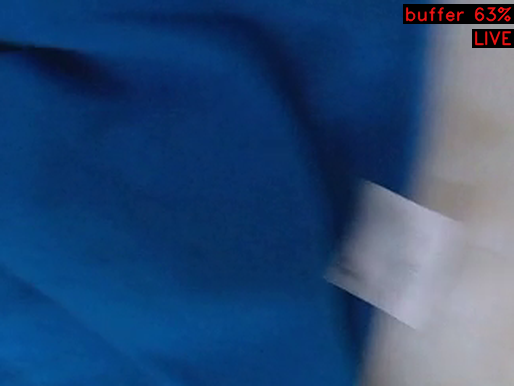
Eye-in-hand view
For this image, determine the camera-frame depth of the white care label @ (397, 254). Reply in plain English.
I'd estimate 176 mm.

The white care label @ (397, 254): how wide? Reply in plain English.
roughly 32 mm

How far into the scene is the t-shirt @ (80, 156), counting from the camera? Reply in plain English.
I'd estimate 193 mm.

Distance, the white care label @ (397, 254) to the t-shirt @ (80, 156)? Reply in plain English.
I get 99 mm.

